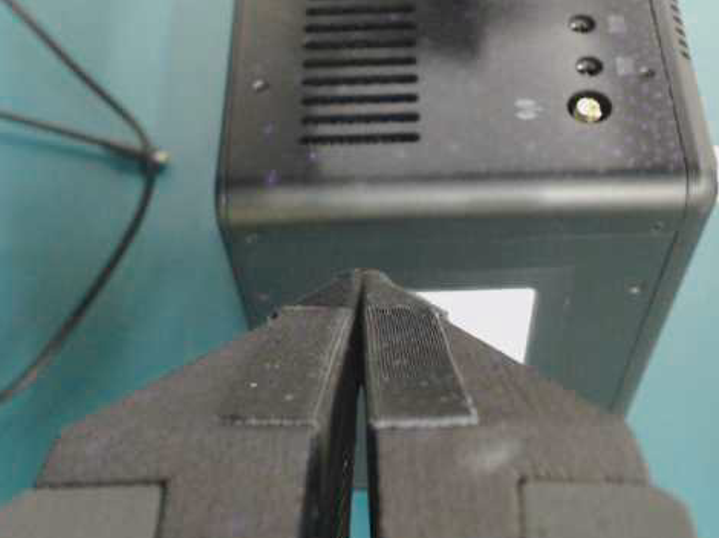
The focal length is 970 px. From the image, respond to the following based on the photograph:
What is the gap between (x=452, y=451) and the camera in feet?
0.29

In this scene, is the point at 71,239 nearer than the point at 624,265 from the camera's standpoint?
No

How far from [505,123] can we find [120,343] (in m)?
0.26

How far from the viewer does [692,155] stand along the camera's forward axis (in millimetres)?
233

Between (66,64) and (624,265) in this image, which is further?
(66,64)

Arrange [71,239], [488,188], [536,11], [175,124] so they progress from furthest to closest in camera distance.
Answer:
[175,124] → [71,239] → [536,11] → [488,188]

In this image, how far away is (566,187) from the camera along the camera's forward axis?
233 millimetres

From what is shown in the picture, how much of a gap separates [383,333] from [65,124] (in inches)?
17.30

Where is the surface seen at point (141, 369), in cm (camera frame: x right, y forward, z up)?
(-9.8, 44.1, -4.5)

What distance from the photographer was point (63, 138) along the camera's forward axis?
51.8 cm

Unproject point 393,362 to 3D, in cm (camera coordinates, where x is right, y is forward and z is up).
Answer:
(0.4, 11.1, -1.1)

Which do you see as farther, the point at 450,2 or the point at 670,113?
the point at 450,2

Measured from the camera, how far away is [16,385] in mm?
428

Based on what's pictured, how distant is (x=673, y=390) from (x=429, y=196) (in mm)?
226

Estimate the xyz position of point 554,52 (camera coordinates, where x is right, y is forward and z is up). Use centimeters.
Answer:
(5.1, 25.2, 5.6)

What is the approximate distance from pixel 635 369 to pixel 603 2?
114 millimetres

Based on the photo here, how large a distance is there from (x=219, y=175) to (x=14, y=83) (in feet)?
1.15

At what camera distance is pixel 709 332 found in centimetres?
42.9

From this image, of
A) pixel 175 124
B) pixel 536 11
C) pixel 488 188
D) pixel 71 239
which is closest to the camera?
pixel 488 188

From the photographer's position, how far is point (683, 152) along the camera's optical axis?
9.19 inches

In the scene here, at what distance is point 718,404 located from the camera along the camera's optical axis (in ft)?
1.35

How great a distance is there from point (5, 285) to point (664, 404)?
1.014ft

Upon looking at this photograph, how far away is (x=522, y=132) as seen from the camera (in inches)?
9.41
